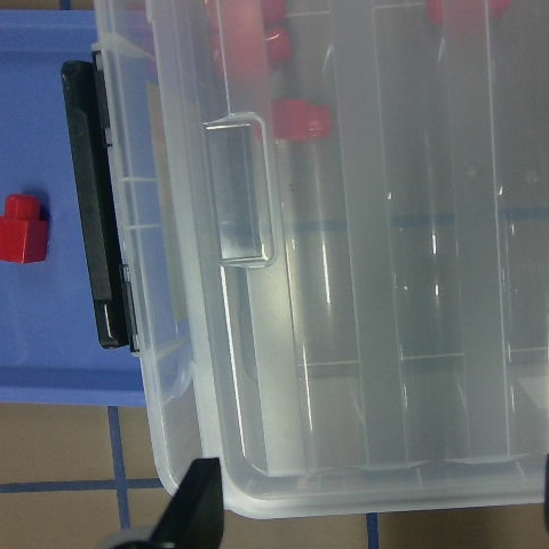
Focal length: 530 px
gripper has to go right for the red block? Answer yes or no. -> no
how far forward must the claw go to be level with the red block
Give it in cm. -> 29.7cm
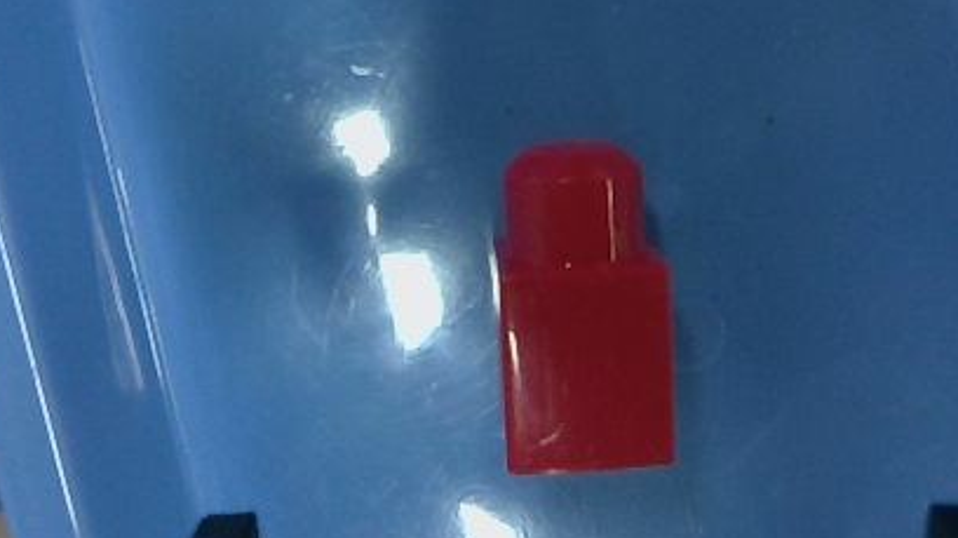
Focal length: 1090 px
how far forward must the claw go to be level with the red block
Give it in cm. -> 3.7cm
